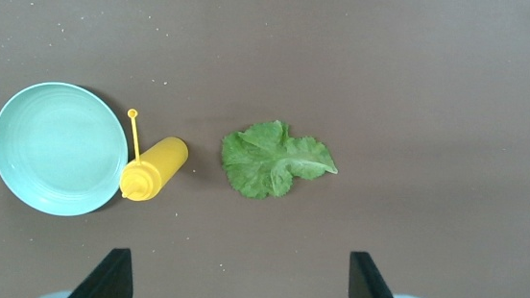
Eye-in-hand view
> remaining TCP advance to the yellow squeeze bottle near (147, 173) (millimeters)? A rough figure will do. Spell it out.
Two hundred forty-five millimetres
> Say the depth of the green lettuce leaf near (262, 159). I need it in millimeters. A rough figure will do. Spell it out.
Five hundred forty-seven millimetres
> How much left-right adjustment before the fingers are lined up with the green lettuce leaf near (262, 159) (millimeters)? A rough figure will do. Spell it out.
Right six millimetres
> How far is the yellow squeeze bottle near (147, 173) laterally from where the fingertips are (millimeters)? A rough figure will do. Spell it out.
Left one hundred twenty millimetres
